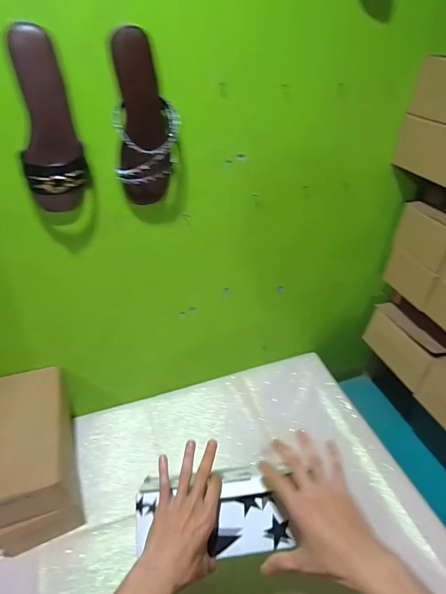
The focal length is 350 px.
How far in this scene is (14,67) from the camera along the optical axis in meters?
0.463

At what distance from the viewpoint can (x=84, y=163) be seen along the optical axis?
0.566 metres

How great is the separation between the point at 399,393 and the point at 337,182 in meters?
0.748

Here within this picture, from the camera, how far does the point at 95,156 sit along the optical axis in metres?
0.567

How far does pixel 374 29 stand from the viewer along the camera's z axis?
1.950 feet

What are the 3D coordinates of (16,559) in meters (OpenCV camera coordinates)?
(-0.434, 0.553, 0.745)

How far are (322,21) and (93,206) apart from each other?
1.577ft

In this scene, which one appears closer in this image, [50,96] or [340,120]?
[50,96]

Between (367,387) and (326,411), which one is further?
(367,387)

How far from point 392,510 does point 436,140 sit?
29.46 inches

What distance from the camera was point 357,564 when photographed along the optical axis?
14.44 inches

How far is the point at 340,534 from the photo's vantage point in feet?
1.278

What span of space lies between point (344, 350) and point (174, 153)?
80.9 cm

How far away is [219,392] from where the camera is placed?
101.0cm

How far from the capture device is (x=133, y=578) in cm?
39.1

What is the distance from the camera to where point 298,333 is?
1049 millimetres

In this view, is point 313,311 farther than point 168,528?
Yes

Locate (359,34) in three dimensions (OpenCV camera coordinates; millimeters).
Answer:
(227, -437, 590)

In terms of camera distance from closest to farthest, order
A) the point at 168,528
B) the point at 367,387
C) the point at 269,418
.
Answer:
the point at 168,528, the point at 269,418, the point at 367,387

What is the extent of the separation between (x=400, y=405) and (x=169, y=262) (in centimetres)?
85.0

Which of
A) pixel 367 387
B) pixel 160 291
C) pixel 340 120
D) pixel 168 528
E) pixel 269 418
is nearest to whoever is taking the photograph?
pixel 168 528

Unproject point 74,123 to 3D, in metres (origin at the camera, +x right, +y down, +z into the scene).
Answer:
(-0.222, -0.260, 0.531)

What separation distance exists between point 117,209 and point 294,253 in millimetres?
442
